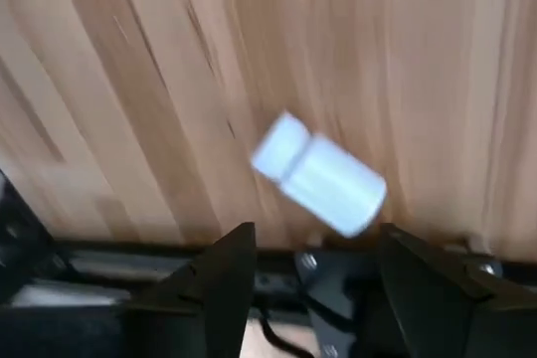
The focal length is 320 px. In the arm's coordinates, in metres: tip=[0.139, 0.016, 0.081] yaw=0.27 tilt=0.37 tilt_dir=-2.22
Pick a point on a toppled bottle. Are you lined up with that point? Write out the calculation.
Toppled bottle: pixel (320, 187)
Spot straight below the gripper: (360, 120)
Gap right in the picture ≈ -0.013 m
Gap up in the picture ≈ -0.021 m
Picture right, in the arm's axes = (cos(yaw), sin(yaw)) = (cos(0.27), sin(0.27)) = (0.964, 0.267)
Picture up, in the arm's axes = (-sin(yaw), cos(yaw)) = (-0.267, 0.964)
Move = gap right × picture right + gap up × picture up = -0.013 × (0.964, 0.267) + (-0.021) × (-0.267, 0.964) = (-0.007, -0.024) m
New position = tip + move = (0.139, 0.016) + (-0.007, -0.024) = (0.132, -0.008) m
Length of the move = √((-0.007)² + (-0.024)²) = 0.025 m
Lined up (within 0.02 m)? 0.025 ≥ 0.02, so no
